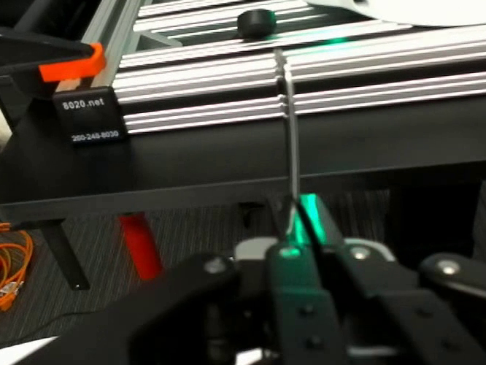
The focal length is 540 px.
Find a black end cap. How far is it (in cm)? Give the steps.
Location: (90, 117)
Edge pixels: (61, 121), (121, 112)
Apparent span = √((121 - 61)² + (121 - 112)²) = 61 px
Real span ≈ 3.8 cm
Depth = focal length × real span / apparent span = 540 × 3.8 / 61 = 33.6 cm
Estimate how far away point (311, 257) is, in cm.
12.8
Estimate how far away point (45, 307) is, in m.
1.38
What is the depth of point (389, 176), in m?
0.28
